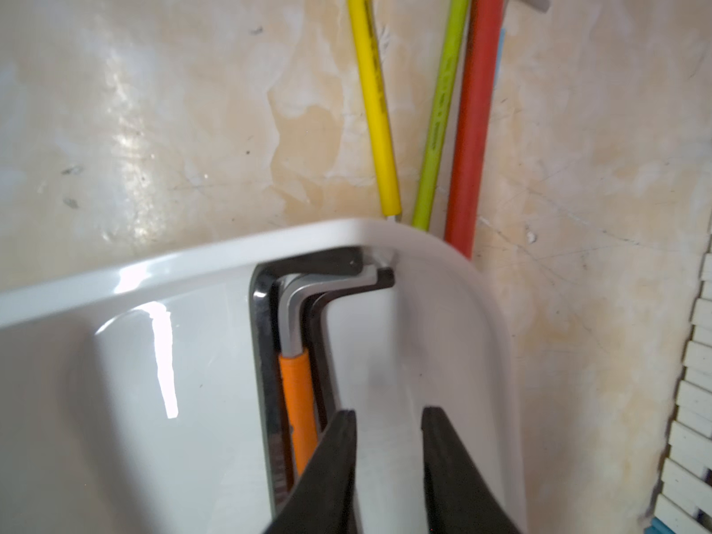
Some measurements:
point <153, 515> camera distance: 0.14 m
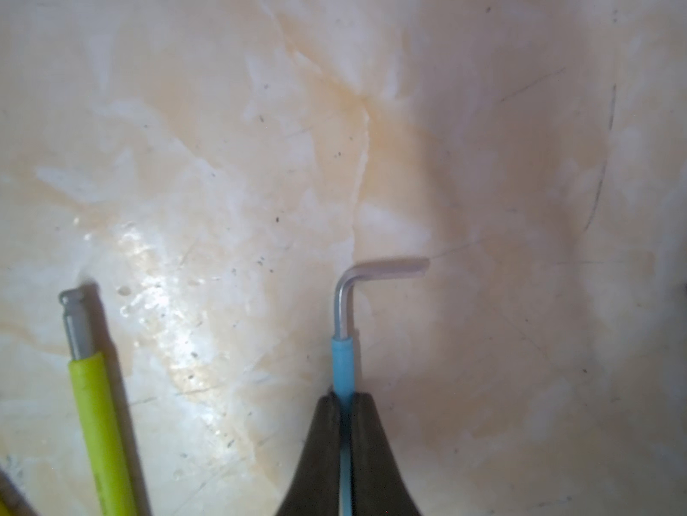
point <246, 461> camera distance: 0.10 m
